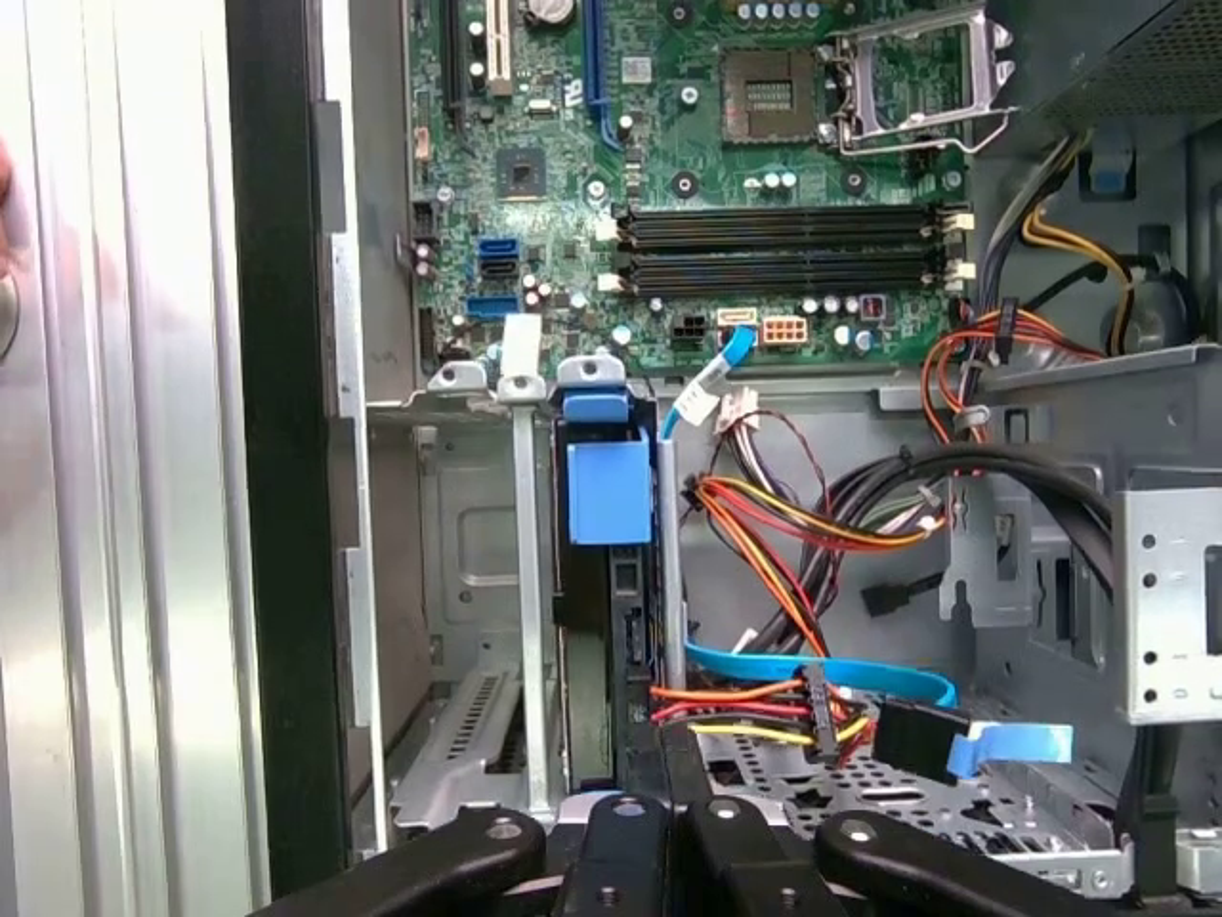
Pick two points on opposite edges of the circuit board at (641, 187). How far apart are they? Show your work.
True span ~ 24.6 cm
Opposite edges: (413, 187), (967, 187)
Span in the image = 967 - 413 = 554 px
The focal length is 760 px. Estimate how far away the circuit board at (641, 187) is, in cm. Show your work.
Distance from the camera = focal length * true span / span in the image = 760 * 24.6 / 554 = 33.7 cm
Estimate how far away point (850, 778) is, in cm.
25.5
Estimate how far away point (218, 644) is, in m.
0.356
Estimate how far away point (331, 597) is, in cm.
17.9
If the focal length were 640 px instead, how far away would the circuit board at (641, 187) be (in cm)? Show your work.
Distance from the camera = focal length * true span / span in the image = 640 * 24.6 / 554 = 28.4 cm
